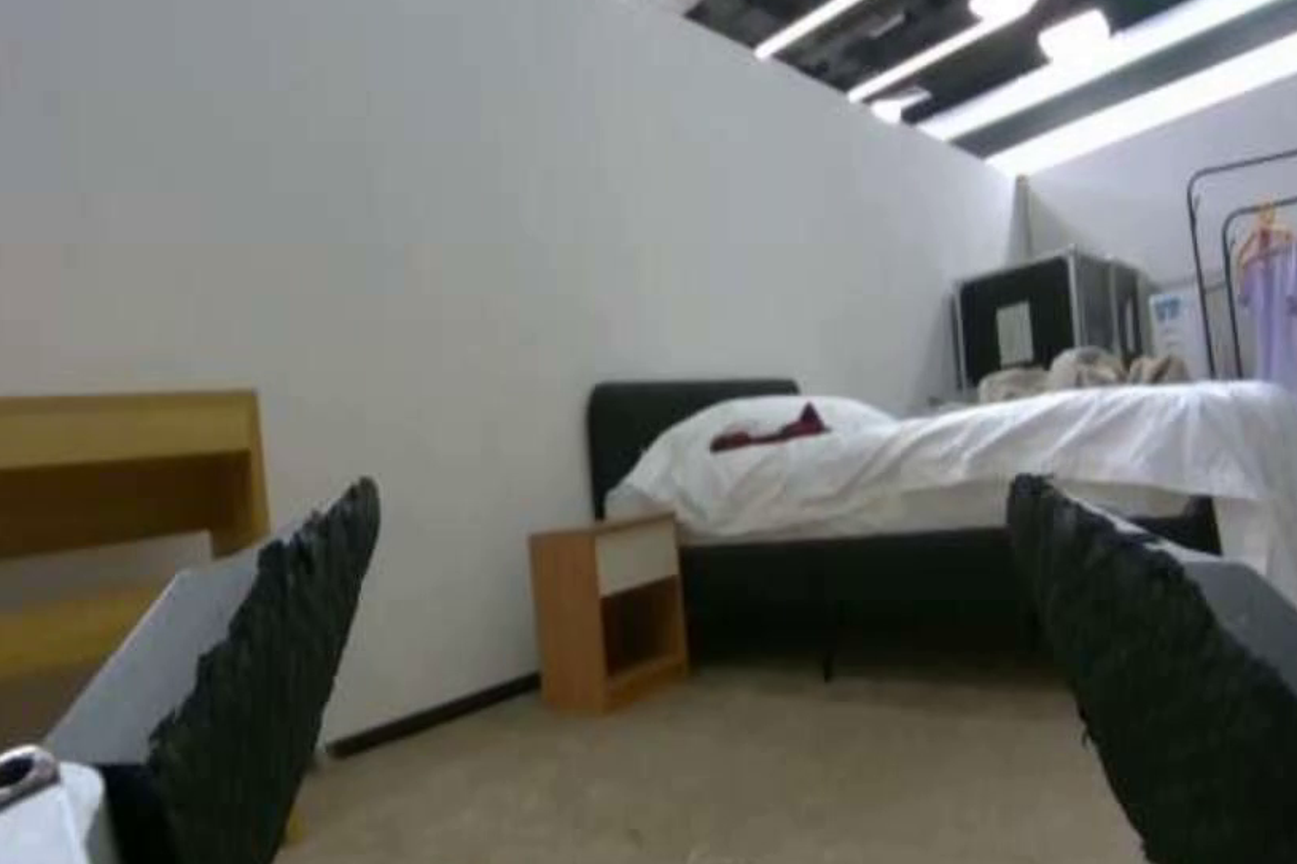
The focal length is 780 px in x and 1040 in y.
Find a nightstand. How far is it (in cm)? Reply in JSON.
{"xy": [610, 576], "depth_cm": 239.9}
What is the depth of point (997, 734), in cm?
171.5
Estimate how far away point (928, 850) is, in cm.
128.3
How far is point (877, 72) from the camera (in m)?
7.27
